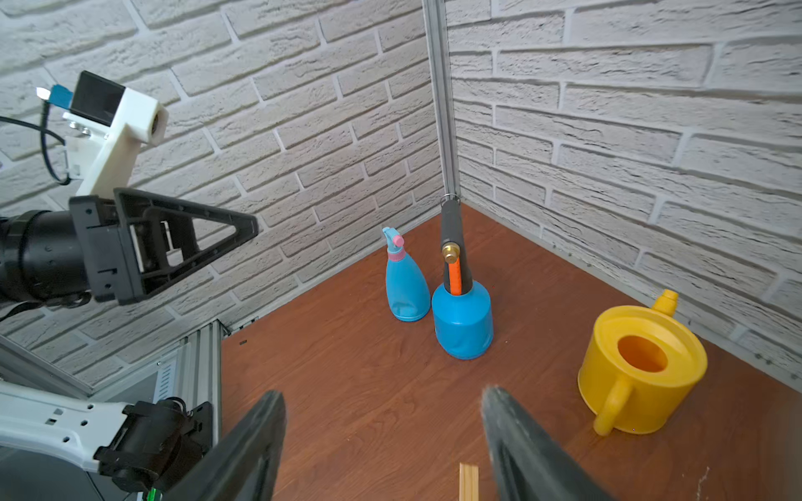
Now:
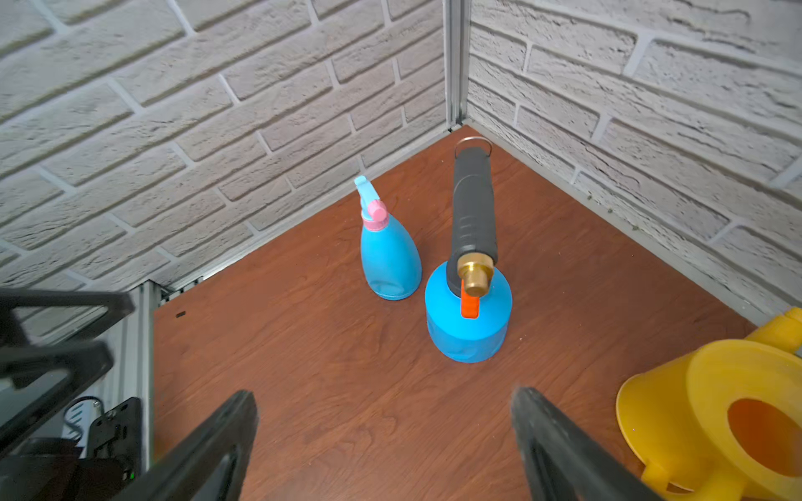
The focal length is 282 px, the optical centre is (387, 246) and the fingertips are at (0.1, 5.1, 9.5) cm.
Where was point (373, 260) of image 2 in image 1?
[394, 285]
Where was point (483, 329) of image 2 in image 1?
[471, 317]
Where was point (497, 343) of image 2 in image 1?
[485, 337]
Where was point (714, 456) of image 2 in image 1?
[614, 372]
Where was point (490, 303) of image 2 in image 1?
[473, 299]
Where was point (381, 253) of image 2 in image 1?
[400, 279]
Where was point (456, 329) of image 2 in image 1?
[453, 319]
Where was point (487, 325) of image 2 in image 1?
[474, 314]
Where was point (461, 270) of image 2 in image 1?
[445, 252]
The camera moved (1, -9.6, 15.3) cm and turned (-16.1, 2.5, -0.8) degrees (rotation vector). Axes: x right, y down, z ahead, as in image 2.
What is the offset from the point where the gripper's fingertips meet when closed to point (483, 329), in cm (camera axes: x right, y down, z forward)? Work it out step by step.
Match in image 1: (471, 317)
Lens distortion: small
With the camera's turn undone = (471, 317) rotated by (16.1, -2.5, 0.8) degrees = (455, 237)
Disparity in y = 237 − 329 = -92 px
Pixels from centre = 237 − 246 = -9 px
Depth = (focal length × move down − pixels from centre × move ahead) ÷ disparity = (282 × (-9.6) − (-9) × 15.3) ÷ (-92) = (-2707.2 − (-137.7)) ÷ (-92) = -2569.5 ÷ (-92) = 27.9 cm
Right of the camera ≈ 9.6 cm
Down from the camera ≈ 7.7 cm
From the fingertips = (right, down, depth) − fingertips = (9.6, 7.7, 27.9) − (0.1, 5.1, 9.5) = (9.5, 2.6, 18.4) cm
If I closed now, would that point be between the fingertips? no
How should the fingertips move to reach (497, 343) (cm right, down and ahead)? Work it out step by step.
Match in image 1: (485, 337)
Lens distortion: small
With the camera's turn undone = (485, 337) rotated by (16.1, -2.5, 0.8) degrees = (466, 255)
Disparity in y = 255 − 343 = -88 px
Pixels from centre = 255 − 246 = 9 px
Depth = (focal length × move down − pixels from centre × move ahead) ÷ disparity = (282 × (-9.6) − 9 × 15.3) ÷ (-88) = (-2707.2 − 137.7) ÷ (-88) = -2844.9 ÷ (-88) = 32.3 cm
Right of the camera ≈ 12.7 cm
Down from the camera ≈ 10.5 cm
From the fingertips = (right, down, depth) − fingertips = (12.7, 10.5, 32.3) − (0.1, 5.1, 9.5) = (12.6, 5.4, 22.8) cm
If I closed now, would that point be between the fingertips? no
